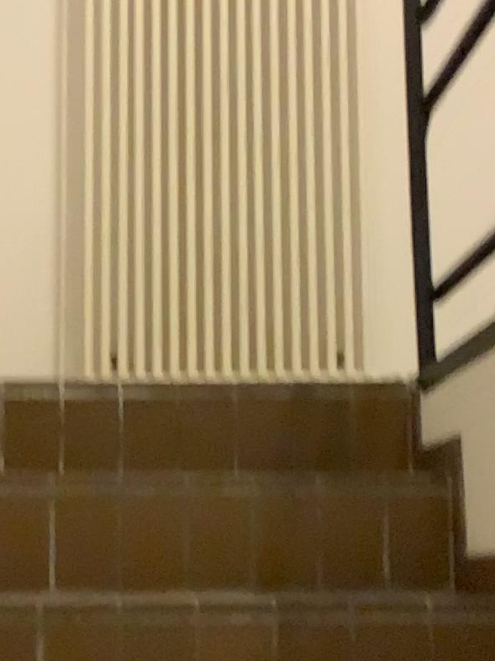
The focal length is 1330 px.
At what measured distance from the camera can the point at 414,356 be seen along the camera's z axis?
7.97 feet

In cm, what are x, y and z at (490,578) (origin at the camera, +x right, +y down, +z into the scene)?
(33, 34, 184)

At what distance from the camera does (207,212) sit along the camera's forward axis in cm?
355

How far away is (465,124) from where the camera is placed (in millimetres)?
3426

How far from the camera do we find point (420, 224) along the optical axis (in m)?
2.48

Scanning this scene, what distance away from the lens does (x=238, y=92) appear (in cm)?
360

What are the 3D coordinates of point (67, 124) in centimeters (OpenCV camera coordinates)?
(-49, -56, 363)

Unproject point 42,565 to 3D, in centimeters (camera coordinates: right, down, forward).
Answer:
(-31, 36, 201)

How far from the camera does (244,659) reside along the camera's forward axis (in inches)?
69.0

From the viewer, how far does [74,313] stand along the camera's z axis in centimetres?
354

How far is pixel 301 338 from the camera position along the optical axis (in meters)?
3.48

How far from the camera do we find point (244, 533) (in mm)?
2057
